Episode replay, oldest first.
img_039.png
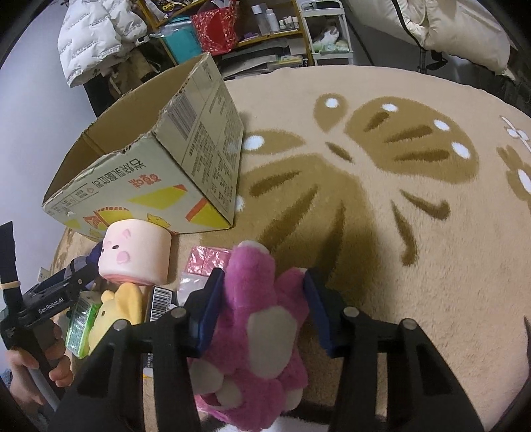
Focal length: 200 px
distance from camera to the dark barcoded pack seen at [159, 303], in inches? 5.0 inches
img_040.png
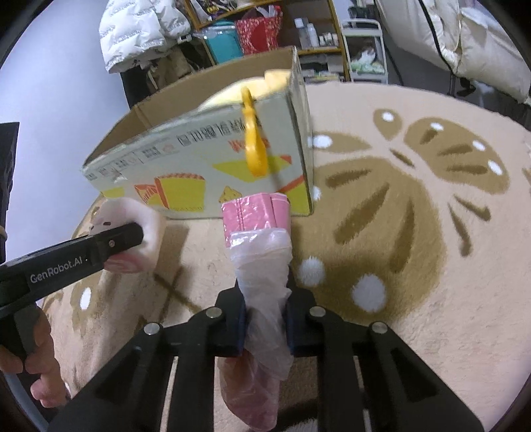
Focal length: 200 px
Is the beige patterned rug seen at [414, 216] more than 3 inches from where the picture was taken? yes
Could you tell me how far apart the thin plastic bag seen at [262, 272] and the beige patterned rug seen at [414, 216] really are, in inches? 5.7 inches
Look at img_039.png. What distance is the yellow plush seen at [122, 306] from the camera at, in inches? 5.2 inches
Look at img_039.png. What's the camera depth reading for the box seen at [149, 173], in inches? 4.3 inches
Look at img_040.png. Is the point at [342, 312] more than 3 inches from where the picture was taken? yes
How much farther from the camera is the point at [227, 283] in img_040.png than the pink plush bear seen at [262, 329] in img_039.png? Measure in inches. 2.6 inches
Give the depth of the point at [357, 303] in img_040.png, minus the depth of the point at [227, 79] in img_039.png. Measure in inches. -31.1 inches
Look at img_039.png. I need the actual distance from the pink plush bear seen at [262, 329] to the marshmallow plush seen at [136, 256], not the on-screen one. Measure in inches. 4.6 inches
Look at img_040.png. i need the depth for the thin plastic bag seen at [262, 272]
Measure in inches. 3.7 inches
